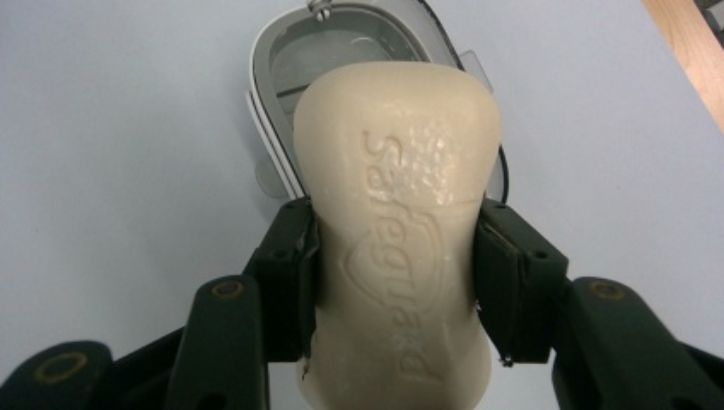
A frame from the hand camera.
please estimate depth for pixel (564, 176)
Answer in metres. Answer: Measured from the camera, pixel (564, 176) is 0.220m away.
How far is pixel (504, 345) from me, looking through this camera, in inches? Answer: The estimated depth of pixel (504, 345) from the camera is 3.0in.
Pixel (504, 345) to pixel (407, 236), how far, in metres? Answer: Measured in 3D, the distance from pixel (504, 345) to pixel (407, 236) is 0.030m.
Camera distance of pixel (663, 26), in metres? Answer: The camera is separated from pixel (663, 26) by 0.240m.
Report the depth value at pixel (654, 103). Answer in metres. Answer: The distance between the lens and pixel (654, 103) is 0.232m.
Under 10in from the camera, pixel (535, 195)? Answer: yes
